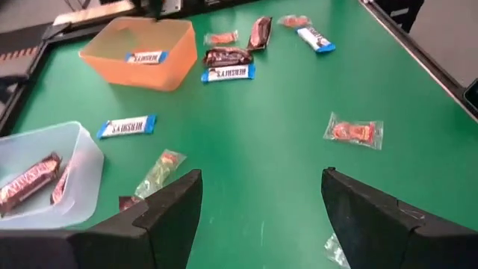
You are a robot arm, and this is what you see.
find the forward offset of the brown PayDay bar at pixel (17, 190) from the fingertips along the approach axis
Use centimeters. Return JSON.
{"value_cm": 18.4}
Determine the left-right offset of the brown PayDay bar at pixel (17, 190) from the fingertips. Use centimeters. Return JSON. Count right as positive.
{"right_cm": -31.5}
